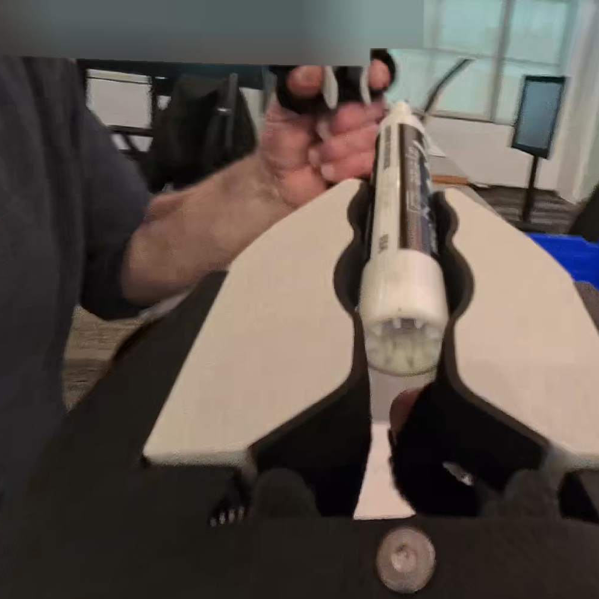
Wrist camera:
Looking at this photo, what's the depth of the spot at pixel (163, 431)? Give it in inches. 2.9 inches
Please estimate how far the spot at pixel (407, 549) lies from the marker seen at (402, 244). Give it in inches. 2.3 inches
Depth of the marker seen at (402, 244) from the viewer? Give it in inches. 3.8 inches
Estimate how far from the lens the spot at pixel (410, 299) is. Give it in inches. 3.4 inches
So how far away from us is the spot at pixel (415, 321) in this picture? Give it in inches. 3.4 inches
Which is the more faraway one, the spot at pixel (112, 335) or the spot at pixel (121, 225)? the spot at pixel (112, 335)
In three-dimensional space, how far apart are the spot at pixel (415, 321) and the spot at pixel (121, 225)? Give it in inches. 17.5 inches
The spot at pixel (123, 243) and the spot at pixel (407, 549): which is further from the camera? the spot at pixel (123, 243)
